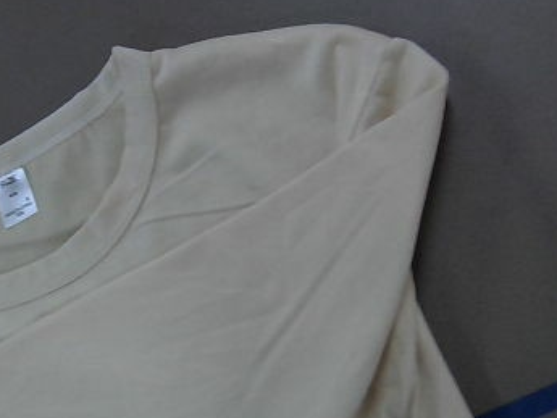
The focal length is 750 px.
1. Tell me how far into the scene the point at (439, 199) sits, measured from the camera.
322 millimeters
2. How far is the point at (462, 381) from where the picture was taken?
314 millimeters
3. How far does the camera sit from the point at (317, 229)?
326 millimeters
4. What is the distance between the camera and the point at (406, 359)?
305 millimeters
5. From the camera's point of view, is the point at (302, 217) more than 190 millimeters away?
yes
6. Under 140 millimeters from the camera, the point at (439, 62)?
no
